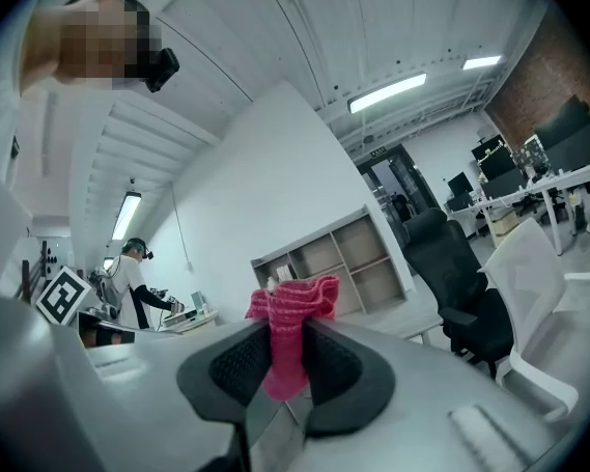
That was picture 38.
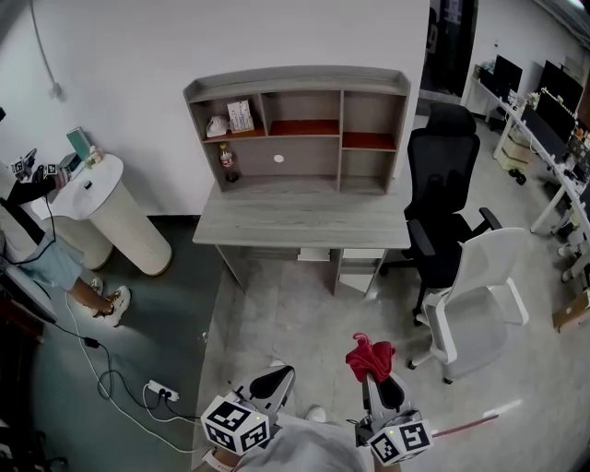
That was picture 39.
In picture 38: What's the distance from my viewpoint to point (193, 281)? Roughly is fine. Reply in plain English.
Its depth is about 5 feet.
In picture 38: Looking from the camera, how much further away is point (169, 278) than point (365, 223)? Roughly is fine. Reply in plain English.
About 3 feet further away.
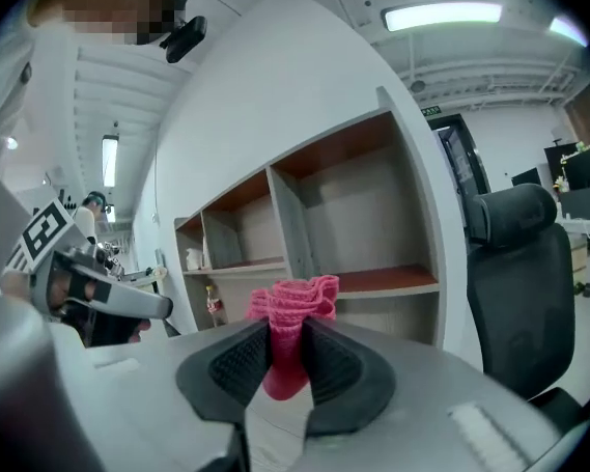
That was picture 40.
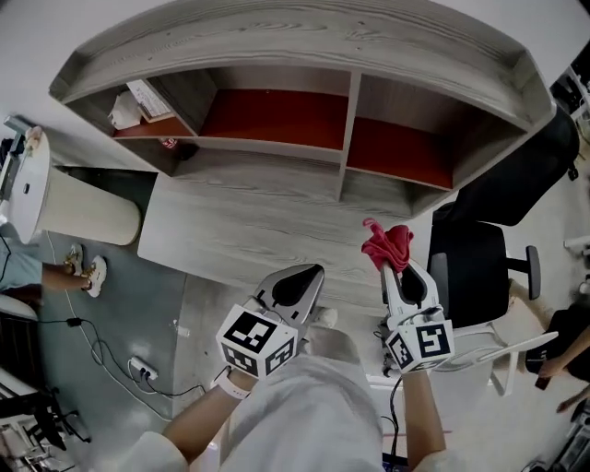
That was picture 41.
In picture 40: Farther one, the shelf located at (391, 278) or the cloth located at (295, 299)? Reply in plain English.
The shelf, I'd say.
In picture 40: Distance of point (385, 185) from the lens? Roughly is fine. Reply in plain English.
That's 1 foot.
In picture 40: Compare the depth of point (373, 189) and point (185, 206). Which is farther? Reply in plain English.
Point (185, 206), it's more distant.
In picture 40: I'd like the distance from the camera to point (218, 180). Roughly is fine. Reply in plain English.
It's roughly 2 feet from the lens.
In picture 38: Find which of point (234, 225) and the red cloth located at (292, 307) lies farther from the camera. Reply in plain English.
Point (234, 225), I'd say.
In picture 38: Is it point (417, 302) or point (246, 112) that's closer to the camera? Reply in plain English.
It's point (417, 302).
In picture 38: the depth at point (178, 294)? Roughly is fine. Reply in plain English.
Close to 6 feet.
